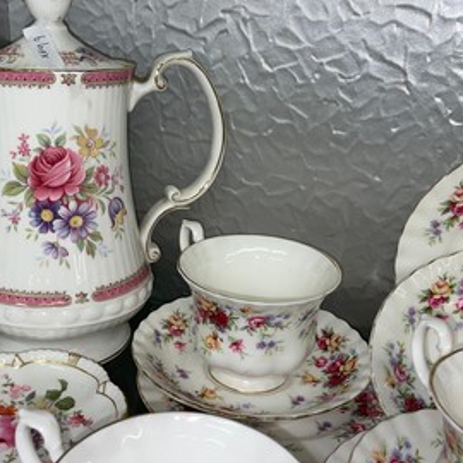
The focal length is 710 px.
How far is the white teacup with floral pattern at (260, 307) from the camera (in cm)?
52.7
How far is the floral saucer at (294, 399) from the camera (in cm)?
53.8
